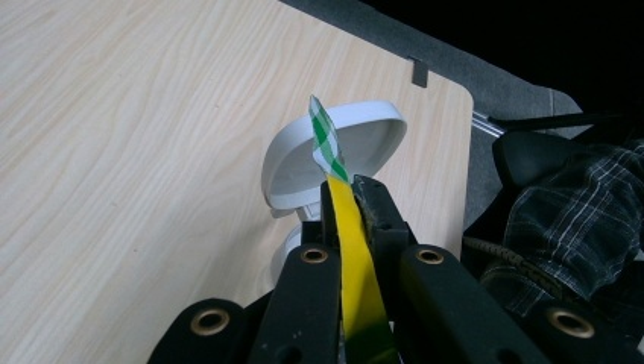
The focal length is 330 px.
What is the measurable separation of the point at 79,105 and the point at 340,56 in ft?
0.96

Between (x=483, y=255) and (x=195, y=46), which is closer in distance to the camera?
(x=483, y=255)

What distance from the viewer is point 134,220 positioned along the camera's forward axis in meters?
0.27

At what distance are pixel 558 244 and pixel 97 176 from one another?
39.7 centimetres

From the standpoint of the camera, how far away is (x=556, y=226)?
0.968 feet

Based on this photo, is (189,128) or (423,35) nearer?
(189,128)

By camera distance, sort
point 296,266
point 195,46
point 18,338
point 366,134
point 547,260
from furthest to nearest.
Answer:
point 195,46, point 547,260, point 18,338, point 366,134, point 296,266

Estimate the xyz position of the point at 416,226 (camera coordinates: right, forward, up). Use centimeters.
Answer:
(9.9, 34.4, -4.6)

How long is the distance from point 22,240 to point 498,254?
38.9 cm

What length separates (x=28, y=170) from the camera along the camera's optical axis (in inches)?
10.55

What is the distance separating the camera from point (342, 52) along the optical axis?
1.412ft

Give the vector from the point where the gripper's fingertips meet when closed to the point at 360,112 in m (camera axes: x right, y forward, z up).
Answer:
(0.008, 0.034, 0.038)

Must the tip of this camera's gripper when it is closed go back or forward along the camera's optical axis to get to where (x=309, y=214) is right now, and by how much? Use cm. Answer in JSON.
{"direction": "forward", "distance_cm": 9.1}

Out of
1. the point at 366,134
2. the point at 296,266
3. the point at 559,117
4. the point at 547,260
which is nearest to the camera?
the point at 296,266

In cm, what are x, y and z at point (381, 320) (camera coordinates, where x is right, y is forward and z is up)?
(1.3, 7.1, -3.0)

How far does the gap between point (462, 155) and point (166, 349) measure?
1.356ft

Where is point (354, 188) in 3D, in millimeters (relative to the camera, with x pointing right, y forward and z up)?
(10, 105, -2)

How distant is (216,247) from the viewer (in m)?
0.28

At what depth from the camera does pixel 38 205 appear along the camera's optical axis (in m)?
0.26

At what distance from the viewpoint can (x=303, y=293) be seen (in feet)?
0.20

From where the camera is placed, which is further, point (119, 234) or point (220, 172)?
point (220, 172)

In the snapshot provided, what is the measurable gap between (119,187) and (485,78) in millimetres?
1705

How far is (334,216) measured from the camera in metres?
0.09

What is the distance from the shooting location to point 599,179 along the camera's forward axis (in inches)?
12.18

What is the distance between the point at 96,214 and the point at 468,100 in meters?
0.46

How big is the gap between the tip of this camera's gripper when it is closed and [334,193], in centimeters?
2.0

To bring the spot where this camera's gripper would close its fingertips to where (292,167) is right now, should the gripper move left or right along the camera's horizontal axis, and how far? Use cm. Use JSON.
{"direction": "left", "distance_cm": 2.4}
